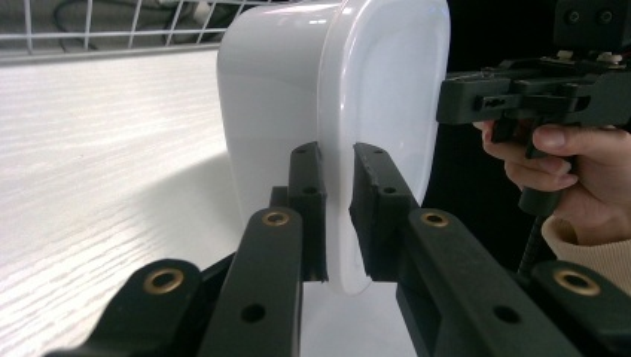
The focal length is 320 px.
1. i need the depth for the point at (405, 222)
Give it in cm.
That's 7.6 cm.
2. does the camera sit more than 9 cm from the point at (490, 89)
yep
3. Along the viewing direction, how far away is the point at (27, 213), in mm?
287 mm or so.
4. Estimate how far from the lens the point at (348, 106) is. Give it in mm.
That's 113 mm.
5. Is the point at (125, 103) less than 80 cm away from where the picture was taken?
yep
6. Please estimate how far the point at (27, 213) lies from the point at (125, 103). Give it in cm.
Approximately 17.2 cm.
